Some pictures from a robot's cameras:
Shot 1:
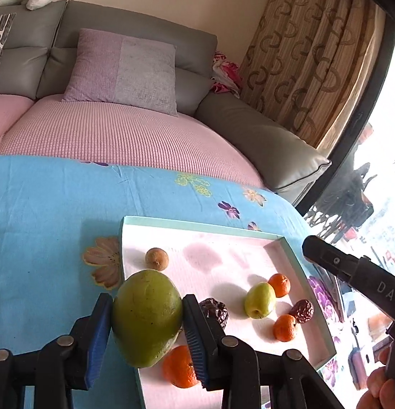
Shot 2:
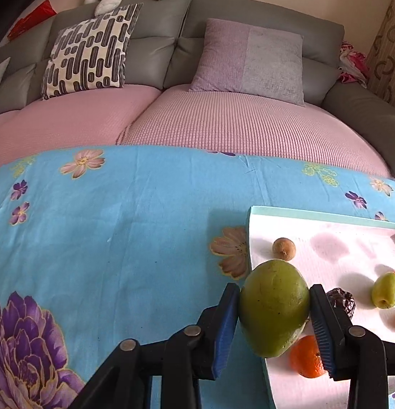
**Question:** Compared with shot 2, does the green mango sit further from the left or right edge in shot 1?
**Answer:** Right.

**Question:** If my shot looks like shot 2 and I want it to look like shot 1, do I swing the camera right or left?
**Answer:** Right.

